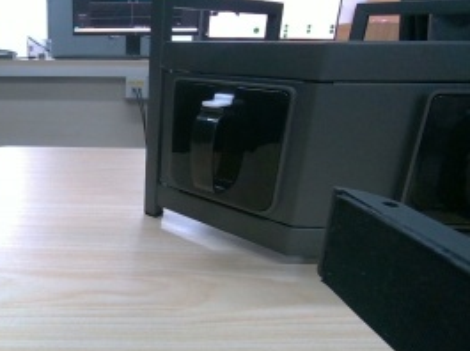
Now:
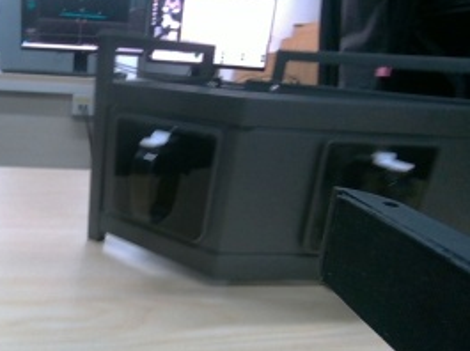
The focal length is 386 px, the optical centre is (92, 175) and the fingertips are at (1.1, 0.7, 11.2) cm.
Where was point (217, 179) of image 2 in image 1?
[290, 143]
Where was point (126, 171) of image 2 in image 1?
[186, 139]
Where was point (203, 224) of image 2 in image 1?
[273, 193]
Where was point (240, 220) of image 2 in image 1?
[314, 189]
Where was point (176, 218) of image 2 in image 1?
[242, 188]
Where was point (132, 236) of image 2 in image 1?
[192, 210]
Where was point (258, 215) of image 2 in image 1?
[335, 183]
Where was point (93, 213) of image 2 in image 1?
[149, 188]
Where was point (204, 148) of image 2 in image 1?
[275, 109]
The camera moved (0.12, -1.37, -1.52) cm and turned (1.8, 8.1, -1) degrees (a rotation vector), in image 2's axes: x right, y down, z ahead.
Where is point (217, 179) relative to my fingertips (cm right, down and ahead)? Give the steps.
Match in image 1: (290, 143)
Lens distortion: small, but the shift is too small to rely on once the turn is undone
Estimated depth ≈ 26.5 cm
Right of the camera = (x - centre x) * depth / focal length = (217 - 92) * 26.5 / 386 = 8.6 cm
Down from the camera = (y - centre y) * depth / focal length = (179 - 175) * 26.5 / 386 = 0.3 cm
Offset = (right, down, depth) - fingertips = (8.6, 0.3, 26.5) - (1.1, 0.7, 11.2) = (7.5, -0.4, 15.3) cm
Between the fingers? no
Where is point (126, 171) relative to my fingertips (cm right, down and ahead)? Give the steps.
Match in image 1: (186, 139)
Lens distortion: small
Without the rotation = (186, 139) rotated by (-1.8, -8.1, 1) degrees = (130, 153)
Parallax in y = 153 - 171 = -18 px
Pixels from centre = 153 - 175 = -22 px
Depth = (focal length * move down - pixels from centre * move ahead) / parallax = (386 * (-1.37) - (-22) * (-1.52)) / (-18) = (-528.82 - 33.44) / (-18) = -562.26 / (-18) = 31.2 cm
Right of the camera = (x - centre x) * depth / focal length = (126 - 92) * 31.2 / 386 = 2.7 cm
Down from the camera = (y - centre y) * depth / focal length = (171 - 175) * 31.2 / 386 = -0.3 cm
Offset = (right, down, depth) - fingertips = (2.7, -0.3, 31.2) - (1.1, 0.7, 11.2) = (1.6, -1.0, 20.0) cm
Between the fingers? no
